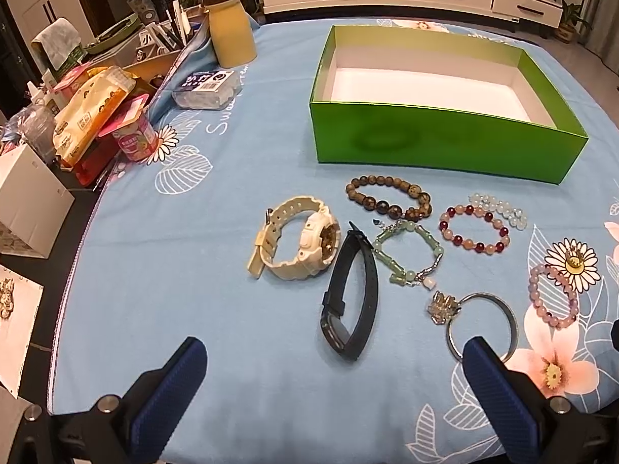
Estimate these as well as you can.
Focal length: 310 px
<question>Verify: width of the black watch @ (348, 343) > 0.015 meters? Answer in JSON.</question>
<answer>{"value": true}</answer>
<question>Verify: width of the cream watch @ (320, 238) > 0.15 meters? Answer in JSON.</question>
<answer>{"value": false}</answer>
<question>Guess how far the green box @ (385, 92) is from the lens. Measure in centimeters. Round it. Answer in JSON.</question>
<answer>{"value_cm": 36}</answer>
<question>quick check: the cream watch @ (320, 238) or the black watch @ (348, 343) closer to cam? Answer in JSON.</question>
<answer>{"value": "black watch"}</answer>
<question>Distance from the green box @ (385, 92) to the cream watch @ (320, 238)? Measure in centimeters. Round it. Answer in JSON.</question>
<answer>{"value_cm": 25}</answer>
